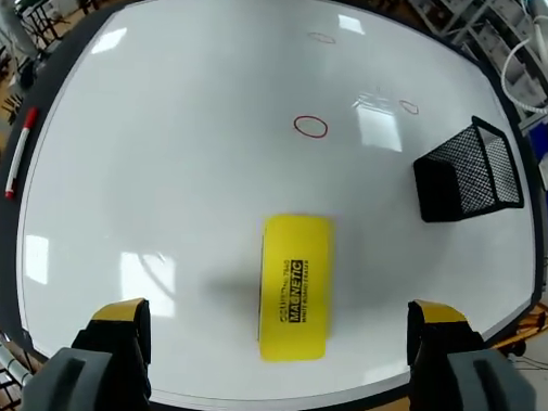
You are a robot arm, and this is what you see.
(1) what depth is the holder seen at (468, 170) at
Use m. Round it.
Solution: About 0.14 meters.
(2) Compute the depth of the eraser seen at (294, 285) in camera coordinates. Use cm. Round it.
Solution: About 15 centimeters.
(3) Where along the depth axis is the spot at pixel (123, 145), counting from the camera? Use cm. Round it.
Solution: About 19 centimeters.
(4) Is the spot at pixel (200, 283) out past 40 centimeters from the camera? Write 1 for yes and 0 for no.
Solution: 0
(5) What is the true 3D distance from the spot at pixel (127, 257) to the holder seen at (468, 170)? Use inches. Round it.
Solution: About 12 inches.
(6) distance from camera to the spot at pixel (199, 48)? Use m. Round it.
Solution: About 0.23 meters.
